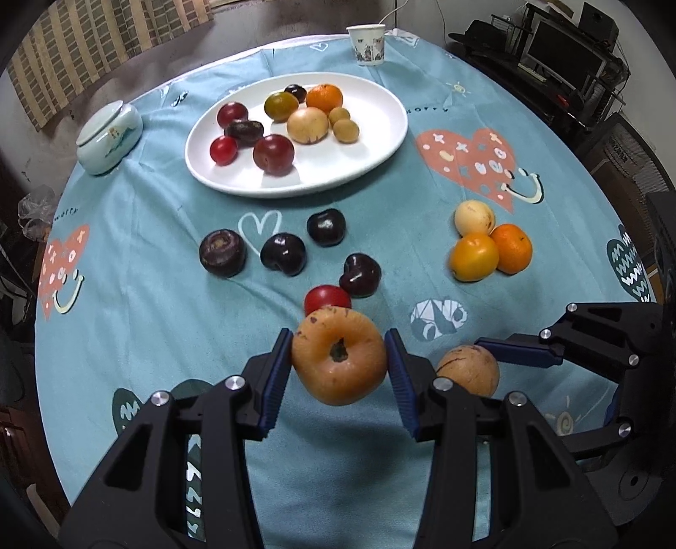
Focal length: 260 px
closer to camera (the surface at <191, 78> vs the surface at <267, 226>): The surface at <267, 226>.
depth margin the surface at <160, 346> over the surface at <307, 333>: 6.6 cm.
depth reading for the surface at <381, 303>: 19.4 cm.
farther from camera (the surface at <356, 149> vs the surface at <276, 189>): The surface at <356, 149>.
